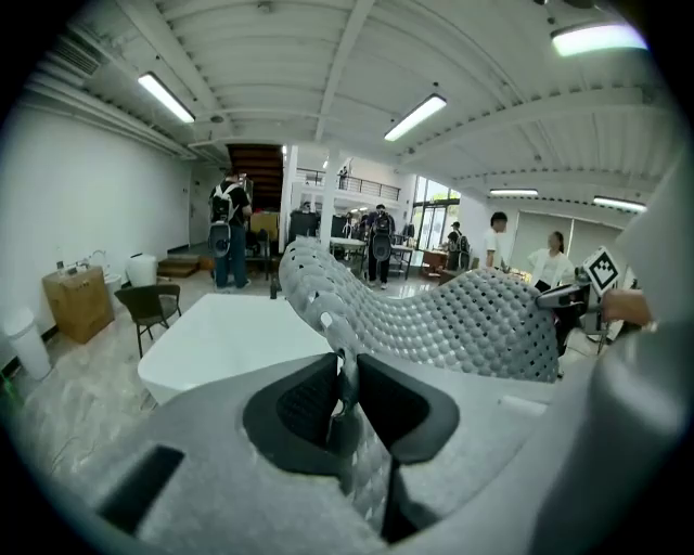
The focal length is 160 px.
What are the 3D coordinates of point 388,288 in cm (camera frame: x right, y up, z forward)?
(81.2, -29.6, 308.8)

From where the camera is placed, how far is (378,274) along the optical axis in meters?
3.188

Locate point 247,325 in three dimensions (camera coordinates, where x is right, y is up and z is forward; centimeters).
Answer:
(-51.5, -27.3, 75.8)

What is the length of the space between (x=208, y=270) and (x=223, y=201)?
1.876m

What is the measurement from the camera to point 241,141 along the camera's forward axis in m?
2.354

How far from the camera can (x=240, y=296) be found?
0.997 m

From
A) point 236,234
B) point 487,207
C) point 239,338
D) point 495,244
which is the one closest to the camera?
point 239,338

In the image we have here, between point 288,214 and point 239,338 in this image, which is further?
point 288,214

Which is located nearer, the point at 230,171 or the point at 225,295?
the point at 225,295

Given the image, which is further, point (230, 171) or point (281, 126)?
point (281, 126)

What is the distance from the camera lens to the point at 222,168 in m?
3.541

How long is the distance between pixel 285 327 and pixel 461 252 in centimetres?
384.0

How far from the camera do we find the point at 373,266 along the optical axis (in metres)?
3.067

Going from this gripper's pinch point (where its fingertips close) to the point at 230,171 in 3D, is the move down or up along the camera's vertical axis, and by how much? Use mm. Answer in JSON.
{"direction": "up", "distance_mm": 1528}

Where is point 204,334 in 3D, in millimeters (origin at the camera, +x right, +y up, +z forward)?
(-704, -303, 633)

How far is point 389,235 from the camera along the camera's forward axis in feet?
9.122

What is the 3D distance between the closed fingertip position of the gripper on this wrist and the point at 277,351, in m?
0.663

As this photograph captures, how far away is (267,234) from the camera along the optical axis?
2747 mm

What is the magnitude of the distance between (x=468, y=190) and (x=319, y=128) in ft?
14.368

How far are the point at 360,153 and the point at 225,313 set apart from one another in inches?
144.16

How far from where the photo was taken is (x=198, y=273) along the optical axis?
264.2 centimetres

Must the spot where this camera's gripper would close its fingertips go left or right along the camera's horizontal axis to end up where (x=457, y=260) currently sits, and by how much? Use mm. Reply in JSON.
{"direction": "right", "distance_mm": 2508}

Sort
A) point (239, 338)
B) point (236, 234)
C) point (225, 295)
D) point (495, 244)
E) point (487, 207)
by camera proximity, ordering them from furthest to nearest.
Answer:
point (487, 207)
point (236, 234)
point (495, 244)
point (225, 295)
point (239, 338)

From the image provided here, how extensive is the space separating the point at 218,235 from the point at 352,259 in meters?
2.923

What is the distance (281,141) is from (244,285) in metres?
2.786

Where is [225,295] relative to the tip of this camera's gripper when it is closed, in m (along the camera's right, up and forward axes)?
(-0.839, -0.097, 0.857)

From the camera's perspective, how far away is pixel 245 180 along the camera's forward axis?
9.238 feet
